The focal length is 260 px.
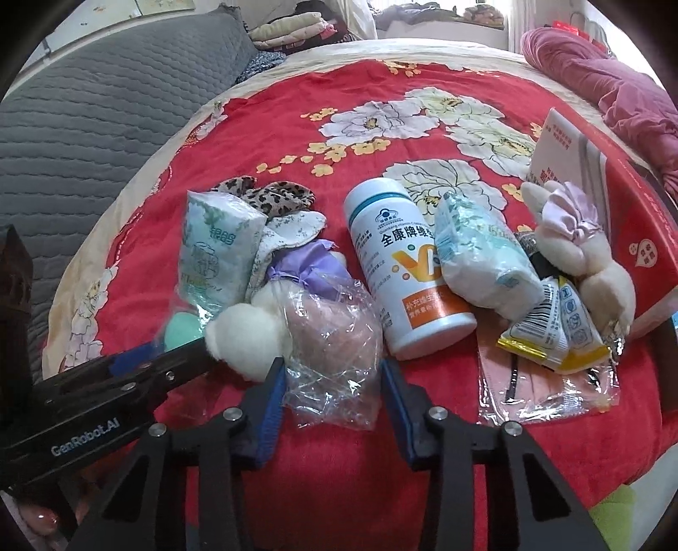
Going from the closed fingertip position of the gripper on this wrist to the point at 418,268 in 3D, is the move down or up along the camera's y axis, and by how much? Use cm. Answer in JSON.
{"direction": "up", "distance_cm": 5.0}

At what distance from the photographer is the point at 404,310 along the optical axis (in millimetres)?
117

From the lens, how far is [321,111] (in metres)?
0.341

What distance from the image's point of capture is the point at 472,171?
0.194 metres

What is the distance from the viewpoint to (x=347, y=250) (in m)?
0.175

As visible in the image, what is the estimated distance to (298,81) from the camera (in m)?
0.427

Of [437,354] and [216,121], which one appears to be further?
[216,121]

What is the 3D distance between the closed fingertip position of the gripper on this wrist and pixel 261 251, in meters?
0.078

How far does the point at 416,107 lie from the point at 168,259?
1.239ft

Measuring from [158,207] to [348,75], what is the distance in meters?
0.451

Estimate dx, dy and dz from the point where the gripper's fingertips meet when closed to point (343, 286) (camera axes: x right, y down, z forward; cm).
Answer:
(0.3, -4.2, 1.5)

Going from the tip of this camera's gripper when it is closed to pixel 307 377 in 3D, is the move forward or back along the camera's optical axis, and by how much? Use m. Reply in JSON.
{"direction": "back", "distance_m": 0.028}

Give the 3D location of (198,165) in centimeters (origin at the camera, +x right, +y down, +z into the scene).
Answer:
(-22.0, -20.9, 33.6)

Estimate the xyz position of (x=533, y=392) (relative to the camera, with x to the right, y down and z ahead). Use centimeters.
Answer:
(10.1, 4.9, 9.8)

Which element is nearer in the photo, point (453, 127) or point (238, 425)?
point (238, 425)

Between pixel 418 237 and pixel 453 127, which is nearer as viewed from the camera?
pixel 418 237

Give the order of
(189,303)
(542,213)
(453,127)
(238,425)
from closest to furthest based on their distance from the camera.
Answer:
(238,425) → (542,213) → (189,303) → (453,127)

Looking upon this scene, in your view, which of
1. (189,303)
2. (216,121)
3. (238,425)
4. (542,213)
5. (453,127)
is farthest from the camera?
(216,121)

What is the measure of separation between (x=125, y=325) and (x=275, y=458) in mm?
199

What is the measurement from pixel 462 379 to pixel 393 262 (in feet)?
0.231

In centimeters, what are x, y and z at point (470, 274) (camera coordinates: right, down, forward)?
(5.8, -0.9, 10.1)

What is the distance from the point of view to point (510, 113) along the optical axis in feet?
0.858

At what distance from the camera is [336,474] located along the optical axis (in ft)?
0.360

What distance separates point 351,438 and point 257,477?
5.9 centimetres

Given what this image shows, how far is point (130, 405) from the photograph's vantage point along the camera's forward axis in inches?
2.99

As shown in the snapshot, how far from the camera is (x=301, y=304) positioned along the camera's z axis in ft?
0.378

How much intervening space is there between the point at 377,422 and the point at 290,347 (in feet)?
0.190
